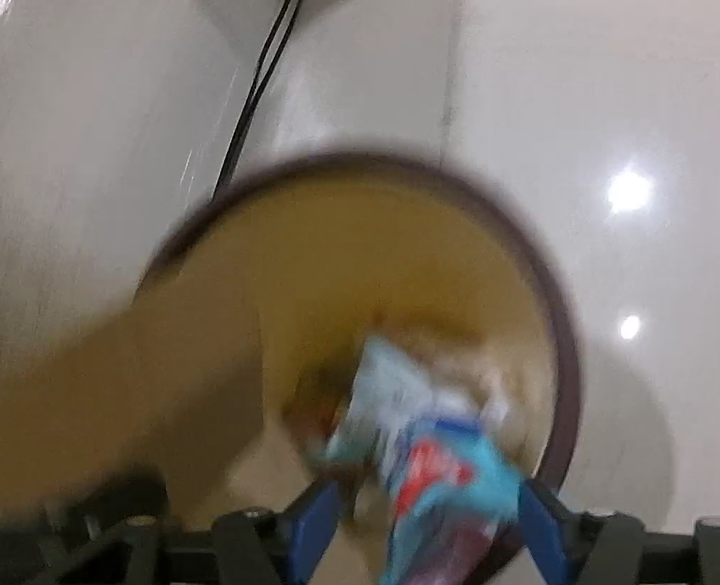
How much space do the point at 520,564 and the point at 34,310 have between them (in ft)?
1.55

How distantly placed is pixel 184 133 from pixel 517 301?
398 millimetres

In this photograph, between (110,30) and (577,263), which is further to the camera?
(577,263)

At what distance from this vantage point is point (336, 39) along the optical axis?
660mm

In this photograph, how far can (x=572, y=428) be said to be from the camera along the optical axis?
217mm

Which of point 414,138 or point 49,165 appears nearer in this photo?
point 49,165

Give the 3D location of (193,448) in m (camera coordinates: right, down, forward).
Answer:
(-0.067, 0.059, 0.194)

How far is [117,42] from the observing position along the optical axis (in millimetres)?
395

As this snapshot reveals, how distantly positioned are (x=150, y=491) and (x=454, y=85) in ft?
1.83

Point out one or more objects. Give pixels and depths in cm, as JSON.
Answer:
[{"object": "tan box", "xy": [139, 393], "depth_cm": 17.1}]

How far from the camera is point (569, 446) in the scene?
0.707 ft

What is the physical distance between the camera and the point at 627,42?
1.796 feet

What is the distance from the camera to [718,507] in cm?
38.0

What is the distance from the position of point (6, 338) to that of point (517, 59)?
601 mm

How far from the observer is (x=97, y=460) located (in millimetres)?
153

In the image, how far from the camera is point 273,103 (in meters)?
0.65

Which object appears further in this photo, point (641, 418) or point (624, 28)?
point (624, 28)

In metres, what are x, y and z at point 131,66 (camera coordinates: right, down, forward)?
(-0.213, -0.210, 0.418)
